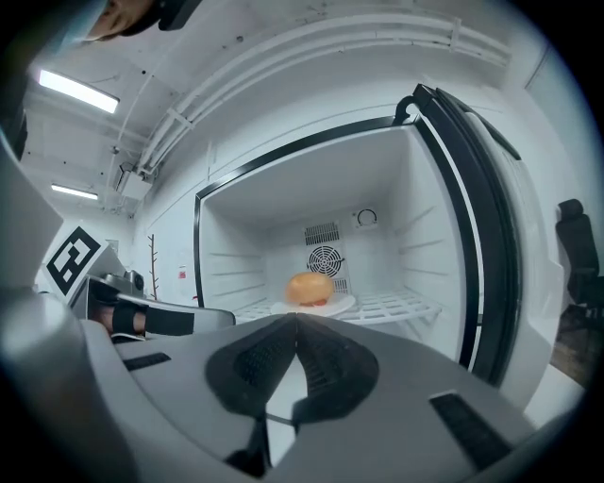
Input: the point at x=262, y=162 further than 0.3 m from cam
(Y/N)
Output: N
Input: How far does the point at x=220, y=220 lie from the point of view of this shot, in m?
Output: approx. 0.283 m
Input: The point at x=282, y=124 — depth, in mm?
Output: approx. 1059 mm
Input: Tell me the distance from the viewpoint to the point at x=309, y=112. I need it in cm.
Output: approx. 97.6 cm
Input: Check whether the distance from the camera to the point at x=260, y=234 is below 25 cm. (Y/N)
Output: N
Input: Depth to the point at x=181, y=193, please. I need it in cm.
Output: approx. 152.8 cm
